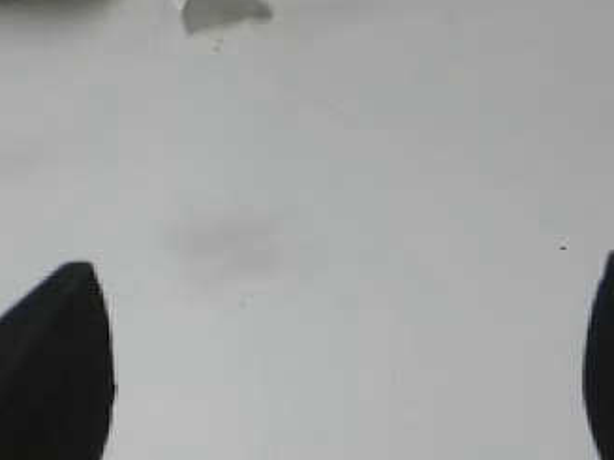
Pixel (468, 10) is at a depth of 47 cm.
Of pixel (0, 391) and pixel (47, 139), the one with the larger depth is pixel (47, 139).
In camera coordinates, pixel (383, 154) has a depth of 42 cm.
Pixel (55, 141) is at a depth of 44 cm.
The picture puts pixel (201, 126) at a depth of 44 cm.
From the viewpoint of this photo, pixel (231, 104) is 45 cm away.
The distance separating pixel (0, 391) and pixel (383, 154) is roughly 34 cm.
